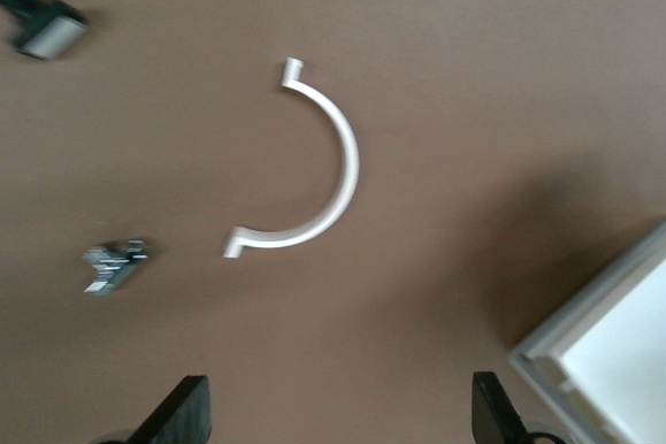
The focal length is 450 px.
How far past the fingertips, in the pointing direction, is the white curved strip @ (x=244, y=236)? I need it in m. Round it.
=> 0.26 m
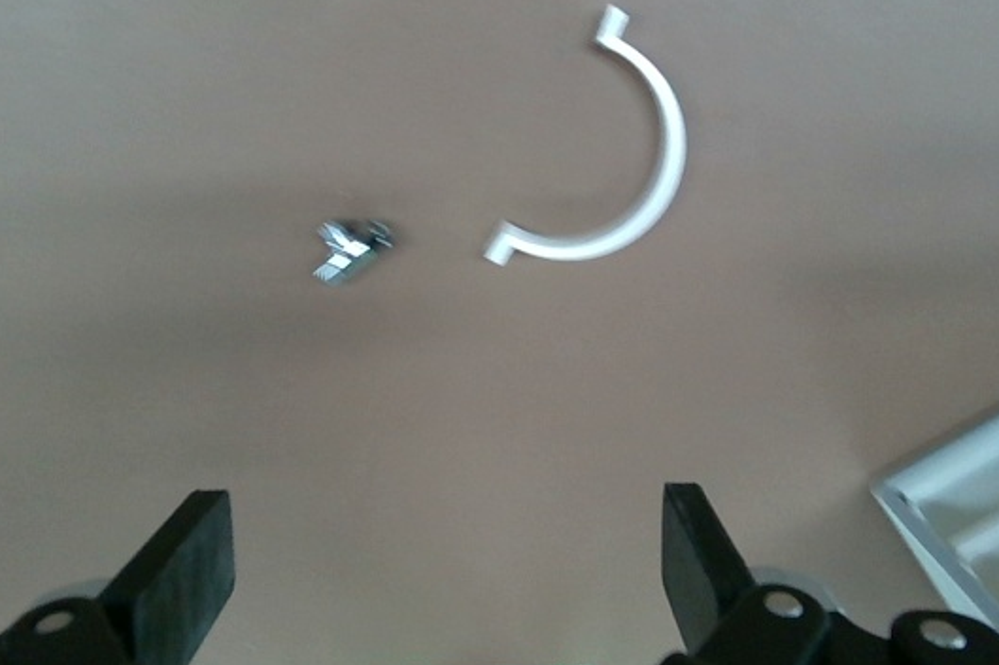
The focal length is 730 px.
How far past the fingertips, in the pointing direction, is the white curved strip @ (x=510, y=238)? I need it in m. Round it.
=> 0.36 m
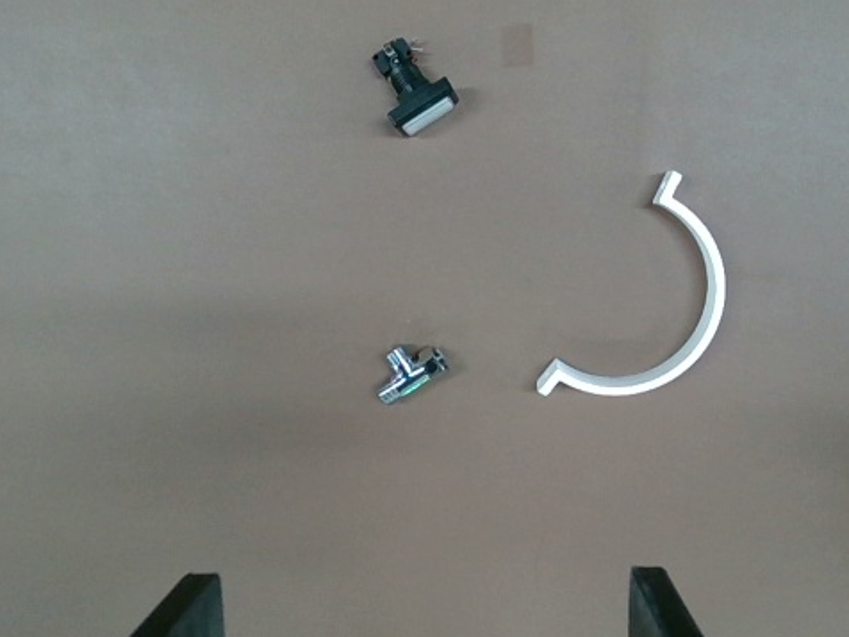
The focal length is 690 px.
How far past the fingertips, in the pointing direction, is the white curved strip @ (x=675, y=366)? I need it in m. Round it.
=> 0.37 m
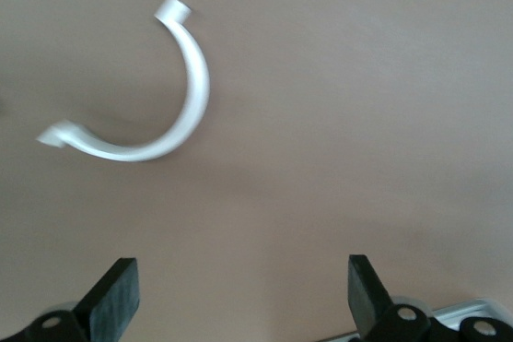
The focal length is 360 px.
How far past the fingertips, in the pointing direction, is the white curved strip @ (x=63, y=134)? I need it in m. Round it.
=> 0.20 m
